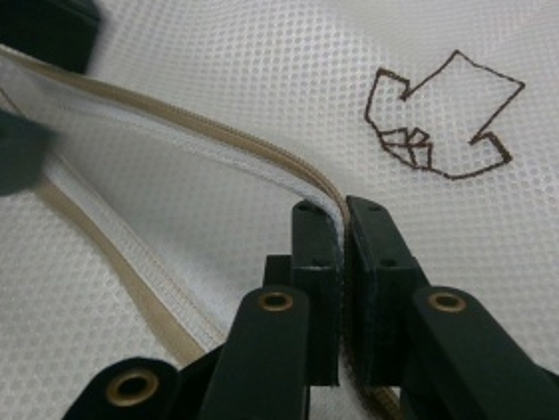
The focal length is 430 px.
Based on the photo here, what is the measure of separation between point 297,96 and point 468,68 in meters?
0.07

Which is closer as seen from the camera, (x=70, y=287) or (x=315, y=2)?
(x=70, y=287)

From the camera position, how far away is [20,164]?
0.09 metres

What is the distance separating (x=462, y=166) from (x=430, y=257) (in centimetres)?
3.9

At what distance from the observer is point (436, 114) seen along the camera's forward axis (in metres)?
0.16

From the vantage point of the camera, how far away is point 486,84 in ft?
0.56

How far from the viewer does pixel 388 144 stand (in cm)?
15.9

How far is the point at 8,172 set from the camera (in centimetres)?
8.8

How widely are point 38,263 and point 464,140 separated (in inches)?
6.04

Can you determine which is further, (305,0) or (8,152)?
(305,0)

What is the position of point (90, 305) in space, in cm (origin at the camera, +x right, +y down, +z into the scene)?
(-5.7, 2.9, 13.4)

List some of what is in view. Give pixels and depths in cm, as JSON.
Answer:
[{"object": "brown outline emblem", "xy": [444, 116], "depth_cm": 16.4}]

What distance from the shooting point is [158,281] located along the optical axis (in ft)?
0.45

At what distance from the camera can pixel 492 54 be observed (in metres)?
0.18

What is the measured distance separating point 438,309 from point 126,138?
0.439ft

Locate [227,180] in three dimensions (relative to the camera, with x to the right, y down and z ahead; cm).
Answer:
(-1.7, -1.0, 14.9)

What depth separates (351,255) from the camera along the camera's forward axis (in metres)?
0.09

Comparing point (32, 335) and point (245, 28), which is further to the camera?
point (245, 28)
